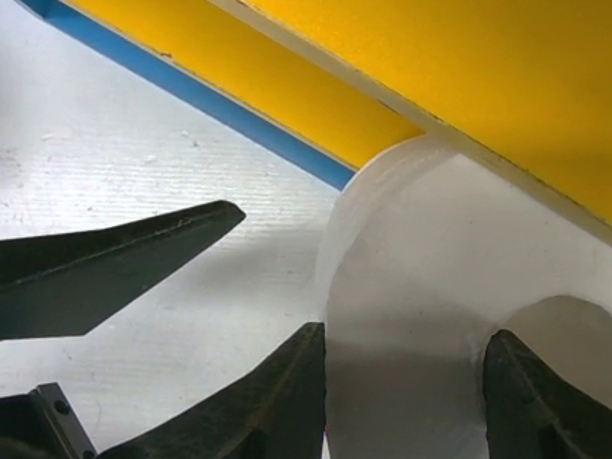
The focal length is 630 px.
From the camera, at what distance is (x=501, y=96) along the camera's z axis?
11.4 cm

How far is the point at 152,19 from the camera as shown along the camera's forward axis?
249 millimetres

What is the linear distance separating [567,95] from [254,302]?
0.969 ft

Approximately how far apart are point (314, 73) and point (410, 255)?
0.442 ft

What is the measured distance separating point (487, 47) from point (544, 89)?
0.52 inches

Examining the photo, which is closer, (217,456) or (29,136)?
(217,456)

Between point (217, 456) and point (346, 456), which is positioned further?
point (346, 456)

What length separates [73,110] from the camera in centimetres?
39.4

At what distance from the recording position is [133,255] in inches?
8.01

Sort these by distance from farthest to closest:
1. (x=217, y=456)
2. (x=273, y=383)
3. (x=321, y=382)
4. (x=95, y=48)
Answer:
(x=95, y=48)
(x=321, y=382)
(x=273, y=383)
(x=217, y=456)

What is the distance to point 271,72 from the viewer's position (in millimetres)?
248

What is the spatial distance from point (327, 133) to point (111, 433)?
0.25 metres

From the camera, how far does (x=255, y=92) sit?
248 millimetres

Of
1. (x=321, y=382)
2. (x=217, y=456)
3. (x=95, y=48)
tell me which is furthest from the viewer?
(x=95, y=48)

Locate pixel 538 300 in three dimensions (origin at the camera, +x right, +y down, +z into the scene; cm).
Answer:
(5.0, 1.5, 13.0)

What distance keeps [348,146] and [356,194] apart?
94mm

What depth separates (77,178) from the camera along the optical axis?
39.3 centimetres

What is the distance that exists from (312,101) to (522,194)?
0.436 ft

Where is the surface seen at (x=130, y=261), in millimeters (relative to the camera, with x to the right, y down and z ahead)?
(-53, 10, 205)

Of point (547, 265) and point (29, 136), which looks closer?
point (547, 265)

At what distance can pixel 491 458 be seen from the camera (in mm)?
107

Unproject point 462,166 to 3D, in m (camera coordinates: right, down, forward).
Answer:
(0.032, -0.013, 0.128)

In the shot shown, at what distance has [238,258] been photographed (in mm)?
390
